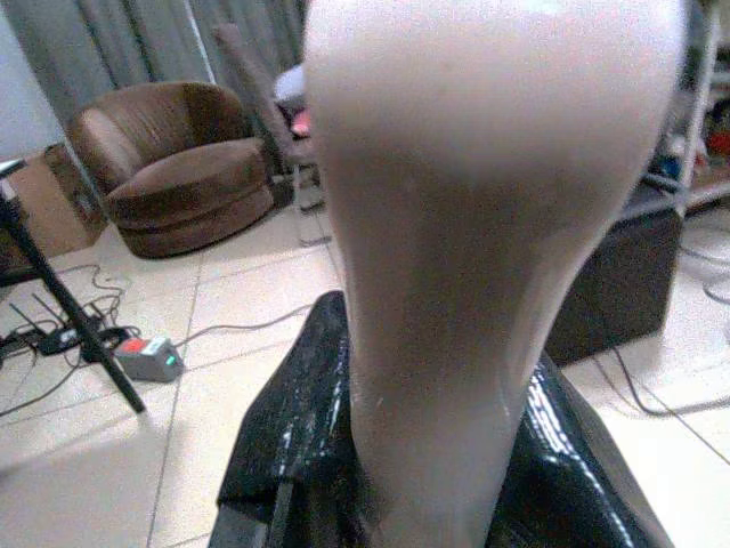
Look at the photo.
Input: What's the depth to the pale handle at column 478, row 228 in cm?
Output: Approx. 5.5 centimeters.
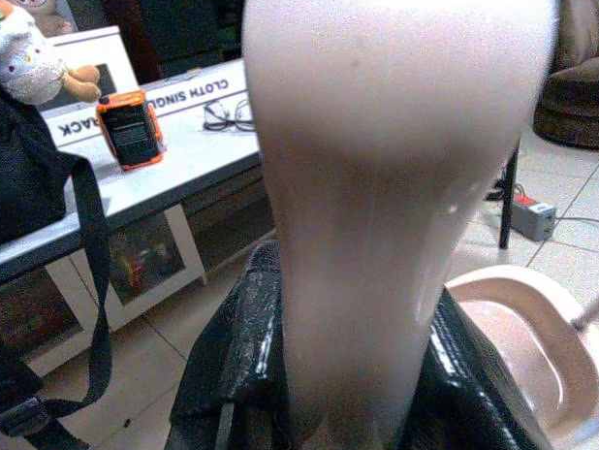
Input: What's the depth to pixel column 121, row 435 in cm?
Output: Approx. 90.6 centimeters.
